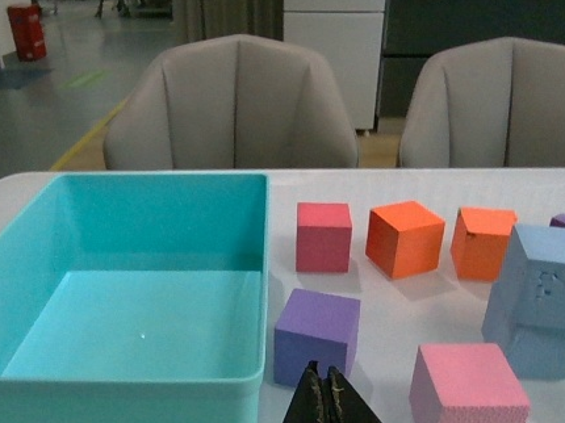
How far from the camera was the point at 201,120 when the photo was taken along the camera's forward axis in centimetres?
105.6

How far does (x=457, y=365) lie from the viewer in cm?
36.7

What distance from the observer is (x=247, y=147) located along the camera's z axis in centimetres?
106.4

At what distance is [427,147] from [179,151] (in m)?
0.480

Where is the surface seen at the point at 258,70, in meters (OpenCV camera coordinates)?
(-0.049, -0.274, 1.046)

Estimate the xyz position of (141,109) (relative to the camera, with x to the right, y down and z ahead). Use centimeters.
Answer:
(-26.8, -19.2, 100.1)

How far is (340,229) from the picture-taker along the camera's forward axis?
0.560 meters

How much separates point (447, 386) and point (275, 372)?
13.9cm

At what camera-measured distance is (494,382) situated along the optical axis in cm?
35.2

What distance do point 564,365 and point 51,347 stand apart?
44.9 centimetres

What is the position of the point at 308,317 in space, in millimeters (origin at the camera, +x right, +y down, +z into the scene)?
(20, 84, 413)

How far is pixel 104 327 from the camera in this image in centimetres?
49.6

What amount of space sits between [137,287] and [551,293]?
39.3 centimetres

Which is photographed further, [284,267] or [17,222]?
[284,267]

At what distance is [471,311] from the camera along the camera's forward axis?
1.735ft

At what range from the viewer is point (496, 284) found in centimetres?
46.6

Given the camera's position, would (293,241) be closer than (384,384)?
No

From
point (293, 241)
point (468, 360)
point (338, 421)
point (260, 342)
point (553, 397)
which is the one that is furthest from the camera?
point (293, 241)

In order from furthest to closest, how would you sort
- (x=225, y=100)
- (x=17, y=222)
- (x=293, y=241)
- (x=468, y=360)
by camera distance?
(x=225, y=100)
(x=293, y=241)
(x=17, y=222)
(x=468, y=360)

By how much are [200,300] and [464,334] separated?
263 mm

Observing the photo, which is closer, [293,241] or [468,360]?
[468,360]

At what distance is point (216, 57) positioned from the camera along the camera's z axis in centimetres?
105.2

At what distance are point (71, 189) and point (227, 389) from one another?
37.3 centimetres
